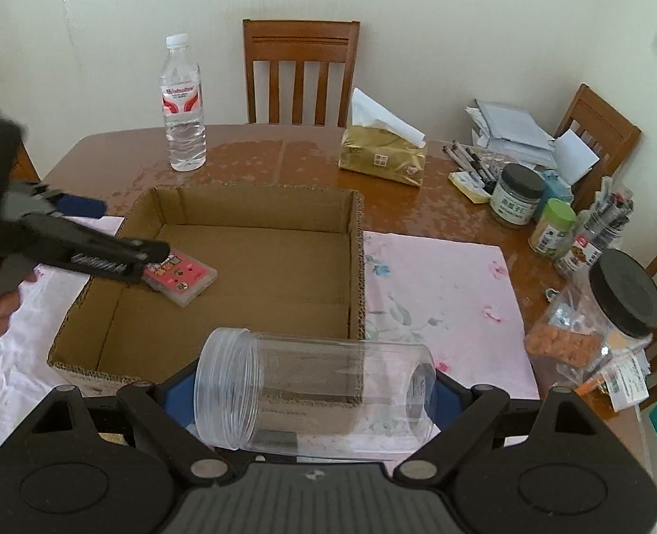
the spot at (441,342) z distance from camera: 34.6 centimeters.
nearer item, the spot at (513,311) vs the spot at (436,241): The spot at (513,311).
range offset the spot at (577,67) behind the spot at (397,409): 89.4 centimeters.
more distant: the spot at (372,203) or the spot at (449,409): The spot at (372,203).
